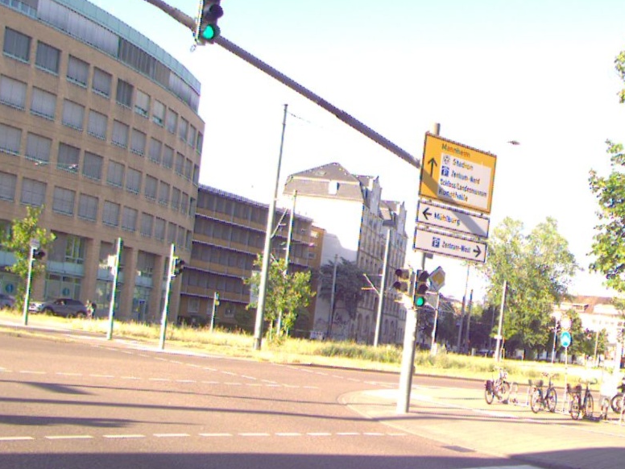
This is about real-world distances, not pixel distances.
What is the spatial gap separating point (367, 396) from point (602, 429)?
6.40m

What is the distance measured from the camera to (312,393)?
20013 millimetres

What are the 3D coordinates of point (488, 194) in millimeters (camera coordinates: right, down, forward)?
(4053, -915, 18197)

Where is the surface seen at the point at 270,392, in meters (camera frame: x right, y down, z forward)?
(-0.95, 3.54, 18.62)

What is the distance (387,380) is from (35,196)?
160 ft

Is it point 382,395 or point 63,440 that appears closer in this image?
point 63,440

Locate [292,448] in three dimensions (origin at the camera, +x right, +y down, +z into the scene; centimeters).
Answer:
(-26, 269, 1038)

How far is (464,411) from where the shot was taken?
66.2 ft

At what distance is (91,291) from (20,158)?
12.5 metres

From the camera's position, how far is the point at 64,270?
73427 mm

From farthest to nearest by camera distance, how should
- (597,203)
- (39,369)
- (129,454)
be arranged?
(597,203), (39,369), (129,454)

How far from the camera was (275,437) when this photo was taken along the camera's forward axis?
1123 cm

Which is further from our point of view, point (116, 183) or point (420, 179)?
point (116, 183)

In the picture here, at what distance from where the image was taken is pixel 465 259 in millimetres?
17844

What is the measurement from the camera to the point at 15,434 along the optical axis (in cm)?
898

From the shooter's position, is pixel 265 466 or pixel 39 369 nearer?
pixel 265 466

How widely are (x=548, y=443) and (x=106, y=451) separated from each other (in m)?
8.92

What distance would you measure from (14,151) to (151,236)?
17.1 meters

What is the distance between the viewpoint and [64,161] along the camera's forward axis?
72815mm

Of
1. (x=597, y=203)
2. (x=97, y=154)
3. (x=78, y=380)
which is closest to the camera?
(x=78, y=380)

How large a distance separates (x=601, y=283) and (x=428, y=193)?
995 centimetres

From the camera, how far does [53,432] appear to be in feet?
30.9

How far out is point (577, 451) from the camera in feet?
44.1
